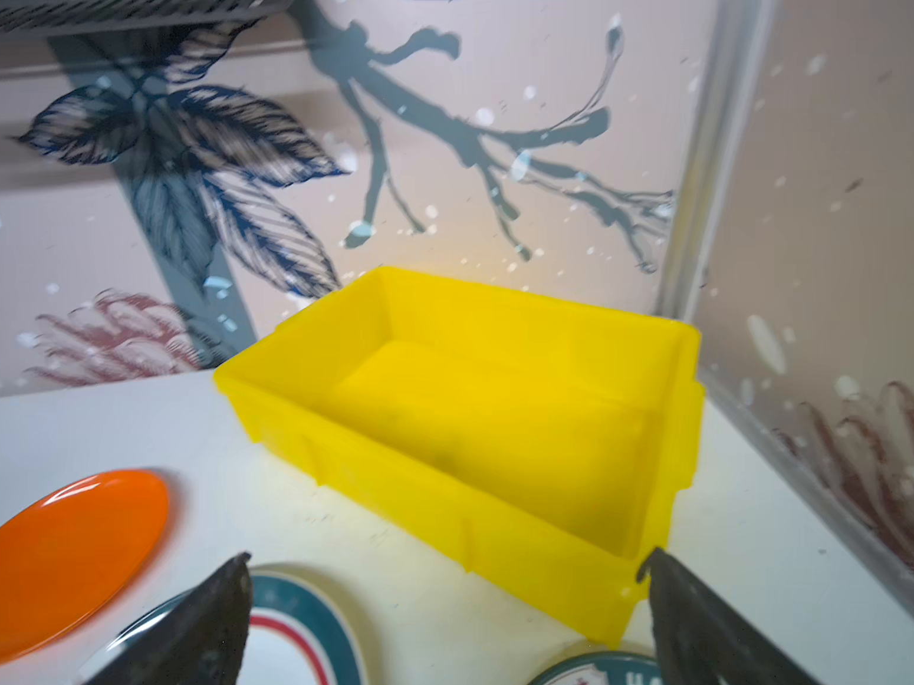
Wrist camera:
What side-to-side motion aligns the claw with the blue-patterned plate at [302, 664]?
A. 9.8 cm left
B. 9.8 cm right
A
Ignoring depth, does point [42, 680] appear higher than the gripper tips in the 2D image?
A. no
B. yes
A
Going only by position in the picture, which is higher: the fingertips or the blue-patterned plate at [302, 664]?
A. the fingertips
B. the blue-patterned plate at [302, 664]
A
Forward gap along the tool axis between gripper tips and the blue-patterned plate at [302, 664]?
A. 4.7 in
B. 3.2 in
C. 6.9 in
B
